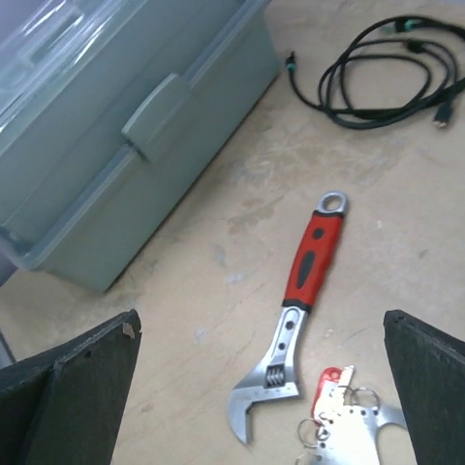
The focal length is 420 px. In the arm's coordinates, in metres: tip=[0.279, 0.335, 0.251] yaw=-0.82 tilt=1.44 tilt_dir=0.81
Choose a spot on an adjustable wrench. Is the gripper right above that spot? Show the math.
Adjustable wrench: at (269, 383)
Spot straight below the gripper: (383, 431)
Offset right in the picture ≈ -0.088 m
Offset up in the picture ≈ 0.044 m
Picture right, in the arm's axes = (cos(yaw), sin(yaw)) = (cos(-0.82), sin(-0.82)) = (0.682, -0.731)
Picture up, in the arm's axes = (-sin(yaw), cos(yaw)) = (0.731, 0.682)
Move = offset right · picture right + offset up · picture up = -0.088 · (0.682, -0.731) + 0.044 · (0.731, 0.682) = (-0.028, 0.094) m
New position = tip + move = (0.279, 0.335) + (-0.028, 0.094) = (0.251, 0.429) m
Distance to move = √((-0.028)² + 0.094²) = 0.098 m
Lined up (within 0.02 m)? 0.098 ≥ 0.02, so no
